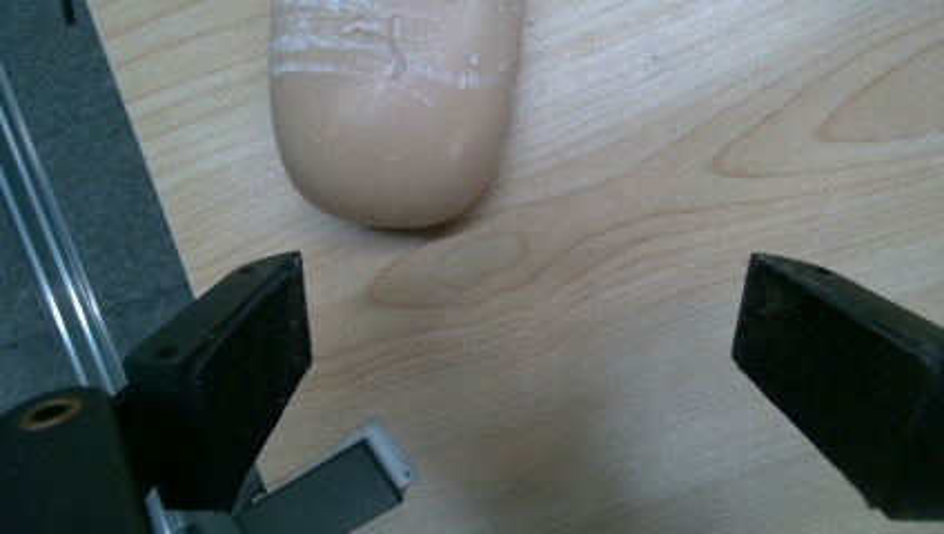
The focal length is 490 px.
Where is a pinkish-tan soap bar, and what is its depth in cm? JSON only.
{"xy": [395, 70], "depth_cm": 10.2}
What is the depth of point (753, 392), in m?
0.131
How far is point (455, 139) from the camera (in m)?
0.105
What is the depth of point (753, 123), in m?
0.126
